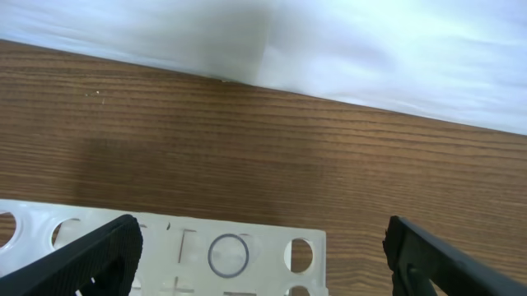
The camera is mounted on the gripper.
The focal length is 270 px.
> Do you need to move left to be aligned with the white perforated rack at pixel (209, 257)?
yes
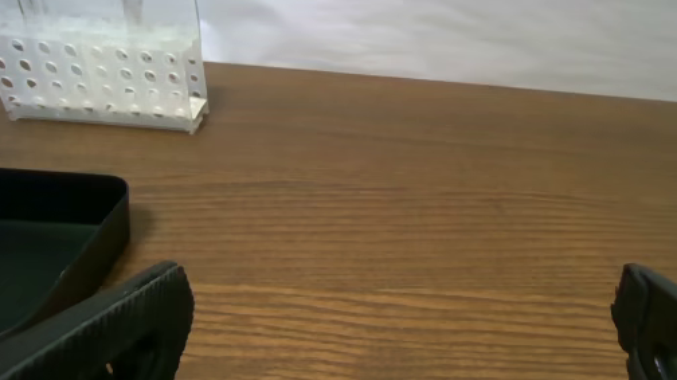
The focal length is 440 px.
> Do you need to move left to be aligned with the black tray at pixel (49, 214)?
yes
